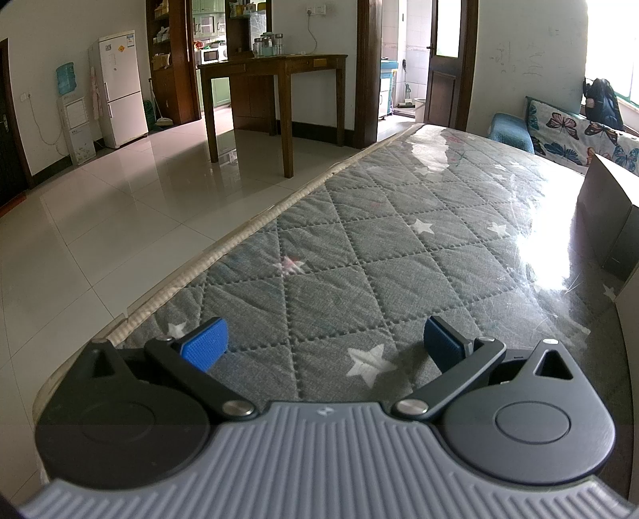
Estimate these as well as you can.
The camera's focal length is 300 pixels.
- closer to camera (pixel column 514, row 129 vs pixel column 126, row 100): Pixel column 514, row 129
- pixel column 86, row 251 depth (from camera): 1.25m
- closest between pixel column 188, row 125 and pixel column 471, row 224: Pixel column 471, row 224
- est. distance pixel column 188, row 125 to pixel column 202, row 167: 1.63m
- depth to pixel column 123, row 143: 2.73m
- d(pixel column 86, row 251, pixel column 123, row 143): 2.20m
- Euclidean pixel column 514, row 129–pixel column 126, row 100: 3.67m
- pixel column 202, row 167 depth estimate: 2.03m
